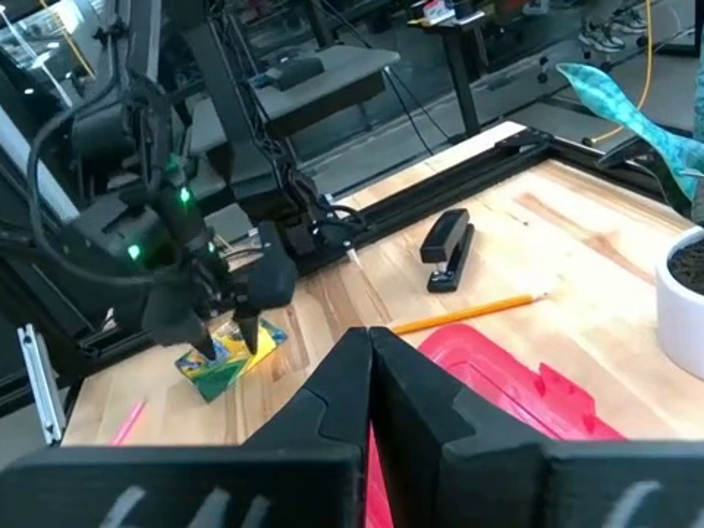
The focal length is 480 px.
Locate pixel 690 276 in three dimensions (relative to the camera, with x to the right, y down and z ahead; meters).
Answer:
(0.231, 0.009, 0.334)

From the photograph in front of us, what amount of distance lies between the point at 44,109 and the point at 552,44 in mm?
3620

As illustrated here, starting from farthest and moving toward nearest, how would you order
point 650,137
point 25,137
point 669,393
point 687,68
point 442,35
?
point 25,137, point 687,68, point 442,35, point 669,393, point 650,137

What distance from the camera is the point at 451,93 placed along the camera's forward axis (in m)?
3.596

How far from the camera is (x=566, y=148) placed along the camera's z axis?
646 mm

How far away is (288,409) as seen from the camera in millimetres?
67

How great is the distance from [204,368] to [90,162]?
0.817 ft

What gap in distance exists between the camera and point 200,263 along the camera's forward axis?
1.322ft

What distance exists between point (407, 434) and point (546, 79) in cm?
375.6

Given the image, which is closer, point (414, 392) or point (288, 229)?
point (414, 392)

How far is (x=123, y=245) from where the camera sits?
0.340 metres

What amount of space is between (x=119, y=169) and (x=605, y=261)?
44.4 centimetres

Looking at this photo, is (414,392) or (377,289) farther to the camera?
(377,289)

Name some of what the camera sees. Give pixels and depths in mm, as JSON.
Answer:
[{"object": "box", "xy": [233, 352], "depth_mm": 513}]

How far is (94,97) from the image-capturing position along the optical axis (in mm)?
372

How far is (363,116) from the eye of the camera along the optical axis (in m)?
3.570

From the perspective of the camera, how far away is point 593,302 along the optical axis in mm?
429

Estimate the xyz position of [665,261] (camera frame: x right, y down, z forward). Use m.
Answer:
(0.220, -0.001, 0.343)
